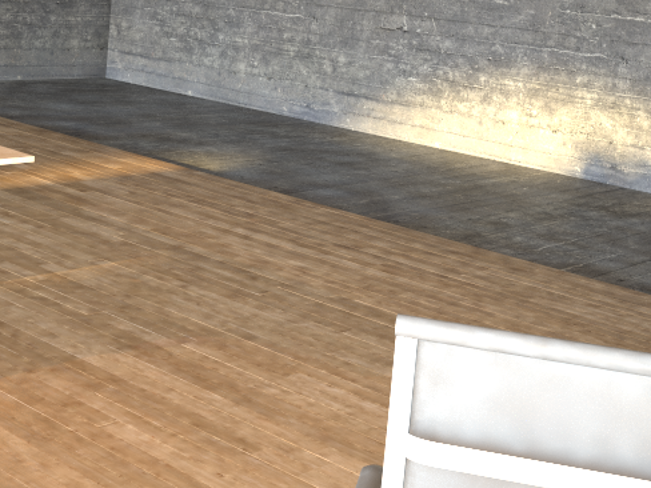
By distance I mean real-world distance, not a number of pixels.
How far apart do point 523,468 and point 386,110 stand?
888cm

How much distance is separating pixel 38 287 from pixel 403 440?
3.56m

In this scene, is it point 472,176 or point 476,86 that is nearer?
point 472,176

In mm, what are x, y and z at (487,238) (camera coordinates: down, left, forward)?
(-45, -917, 6869)

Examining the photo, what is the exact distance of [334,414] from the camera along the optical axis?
388 centimetres

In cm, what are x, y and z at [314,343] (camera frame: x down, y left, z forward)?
(36, 5, 452)

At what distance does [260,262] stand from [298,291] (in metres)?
0.46

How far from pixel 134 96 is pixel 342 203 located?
14.8ft

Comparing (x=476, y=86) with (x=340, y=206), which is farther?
(x=476, y=86)

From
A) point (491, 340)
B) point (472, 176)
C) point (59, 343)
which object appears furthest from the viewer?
point (472, 176)

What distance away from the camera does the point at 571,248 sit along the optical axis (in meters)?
6.82

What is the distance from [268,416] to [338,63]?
23.1ft

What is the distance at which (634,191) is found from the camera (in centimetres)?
882

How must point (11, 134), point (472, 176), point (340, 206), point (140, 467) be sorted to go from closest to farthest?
point (140, 467) → point (340, 206) → point (11, 134) → point (472, 176)

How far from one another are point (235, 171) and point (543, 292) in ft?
10.1

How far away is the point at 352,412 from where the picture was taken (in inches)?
154

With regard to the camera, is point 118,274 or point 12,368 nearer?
point 12,368

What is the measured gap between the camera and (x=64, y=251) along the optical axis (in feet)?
17.7

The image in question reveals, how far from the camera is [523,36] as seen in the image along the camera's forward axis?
30.4ft

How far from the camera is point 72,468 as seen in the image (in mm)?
3302

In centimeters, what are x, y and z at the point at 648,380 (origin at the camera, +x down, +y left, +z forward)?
(15, -37, 145)

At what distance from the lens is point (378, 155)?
9.28 metres

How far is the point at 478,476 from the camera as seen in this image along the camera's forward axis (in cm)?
152
